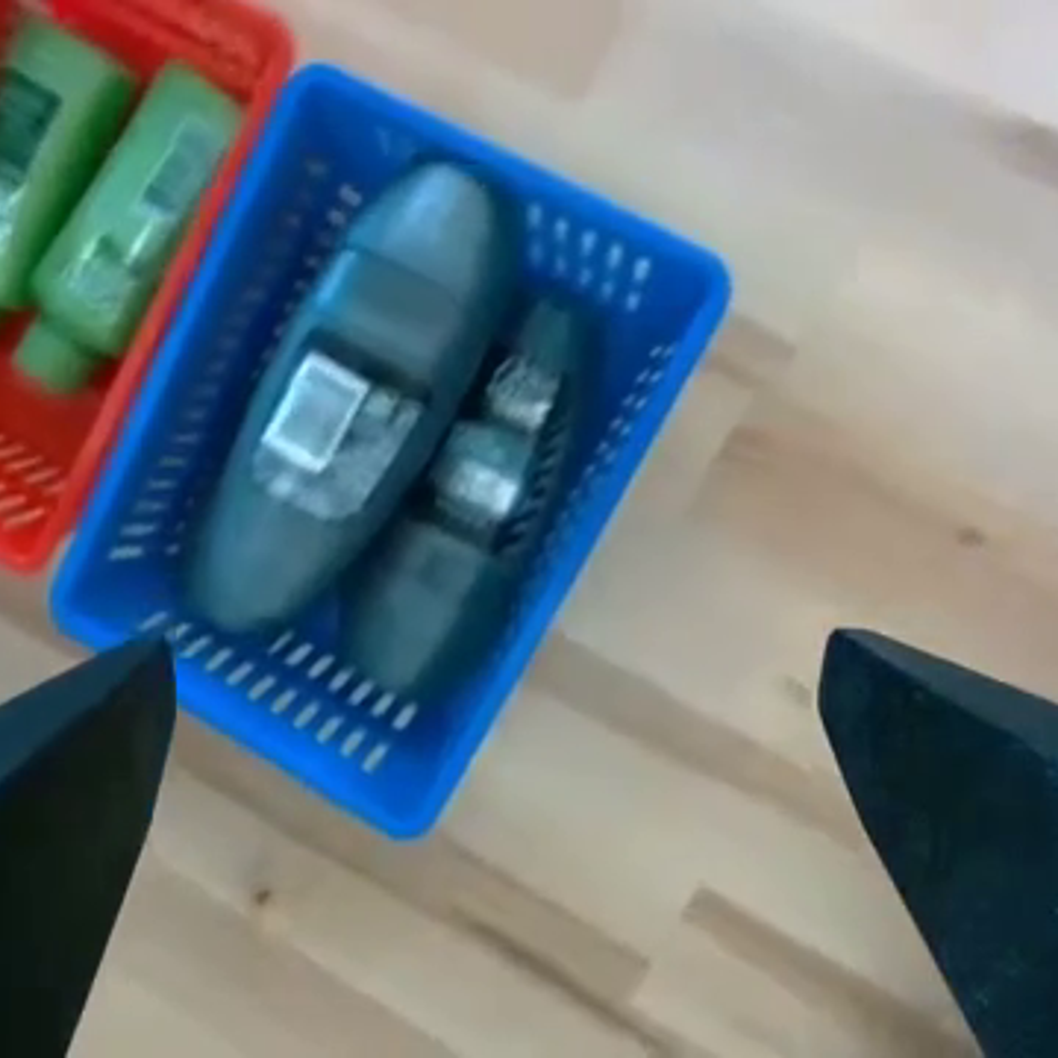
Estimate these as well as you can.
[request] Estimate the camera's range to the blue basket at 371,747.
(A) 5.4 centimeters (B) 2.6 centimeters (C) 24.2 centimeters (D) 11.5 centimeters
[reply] C
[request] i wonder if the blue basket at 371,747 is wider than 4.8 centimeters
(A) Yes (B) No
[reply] A
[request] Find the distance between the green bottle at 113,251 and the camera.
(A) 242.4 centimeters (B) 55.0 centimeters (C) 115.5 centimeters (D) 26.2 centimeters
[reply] D
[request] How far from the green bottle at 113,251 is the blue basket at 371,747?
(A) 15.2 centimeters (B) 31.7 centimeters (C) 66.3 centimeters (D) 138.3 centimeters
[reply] A
